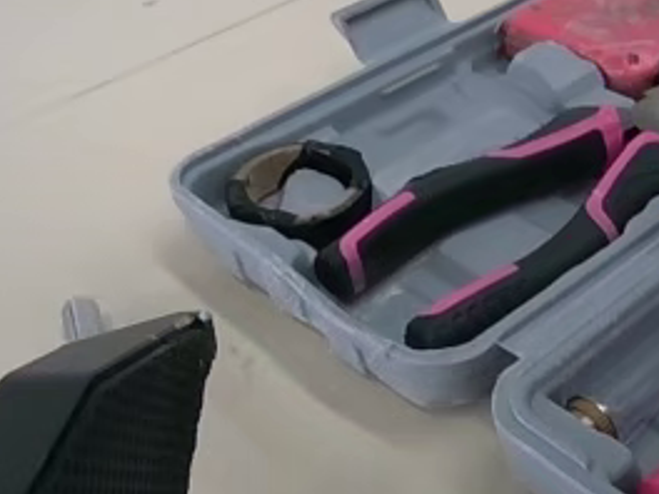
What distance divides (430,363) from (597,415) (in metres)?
0.040

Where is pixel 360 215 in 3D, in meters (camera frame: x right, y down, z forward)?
(0.009, -0.009, 0.276)

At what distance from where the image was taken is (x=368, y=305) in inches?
9.86

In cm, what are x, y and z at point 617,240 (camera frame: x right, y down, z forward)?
(7.2, -0.2, 23.7)

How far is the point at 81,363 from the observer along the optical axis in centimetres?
8.3

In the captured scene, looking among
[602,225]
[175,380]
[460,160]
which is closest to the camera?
[175,380]

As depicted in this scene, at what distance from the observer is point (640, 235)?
0.772 feet

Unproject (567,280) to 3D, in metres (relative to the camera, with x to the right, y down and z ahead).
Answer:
(0.057, 0.008, 0.229)

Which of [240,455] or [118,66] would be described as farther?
[118,66]

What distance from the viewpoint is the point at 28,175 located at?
343 millimetres

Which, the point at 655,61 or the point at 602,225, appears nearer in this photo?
the point at 602,225

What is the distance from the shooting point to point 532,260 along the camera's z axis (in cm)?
23.8

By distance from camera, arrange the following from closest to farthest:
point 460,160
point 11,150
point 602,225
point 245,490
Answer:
point 245,490, point 602,225, point 460,160, point 11,150

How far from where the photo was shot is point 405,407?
228mm

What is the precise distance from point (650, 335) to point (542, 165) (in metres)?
0.072

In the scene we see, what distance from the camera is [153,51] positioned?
0.413 m

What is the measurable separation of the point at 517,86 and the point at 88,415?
0.873 ft

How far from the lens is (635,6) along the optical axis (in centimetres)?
33.5

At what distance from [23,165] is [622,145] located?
20.3cm

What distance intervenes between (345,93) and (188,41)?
0.121 m

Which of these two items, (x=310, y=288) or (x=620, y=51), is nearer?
(x=310, y=288)

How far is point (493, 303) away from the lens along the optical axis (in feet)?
0.752
